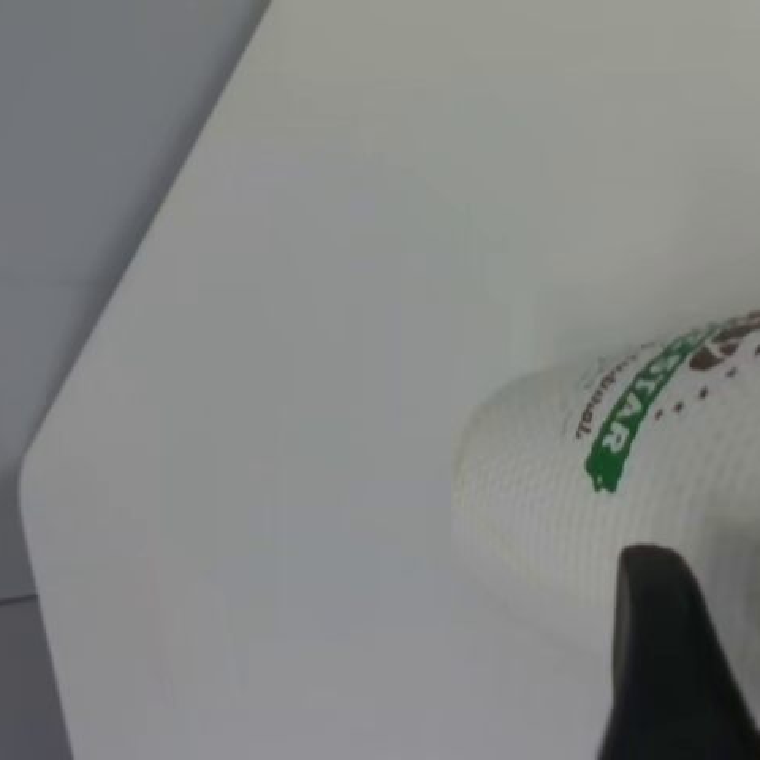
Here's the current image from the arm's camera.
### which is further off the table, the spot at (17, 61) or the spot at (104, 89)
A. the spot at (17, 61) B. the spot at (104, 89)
A. the spot at (17, 61)

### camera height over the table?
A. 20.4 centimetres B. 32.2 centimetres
A. 20.4 centimetres

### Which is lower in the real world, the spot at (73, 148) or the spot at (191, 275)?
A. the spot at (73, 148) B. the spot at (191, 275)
B. the spot at (191, 275)

